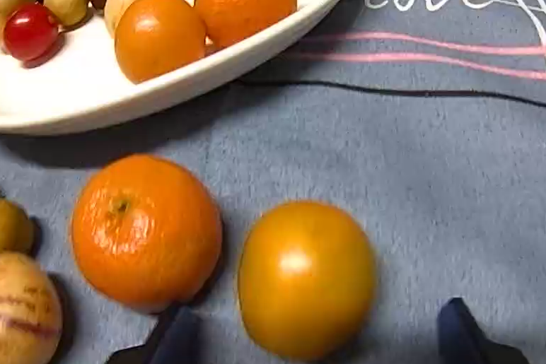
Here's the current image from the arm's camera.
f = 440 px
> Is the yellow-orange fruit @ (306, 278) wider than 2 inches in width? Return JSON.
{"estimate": false}
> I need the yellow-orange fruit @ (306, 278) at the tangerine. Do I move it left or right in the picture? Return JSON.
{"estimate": "left"}
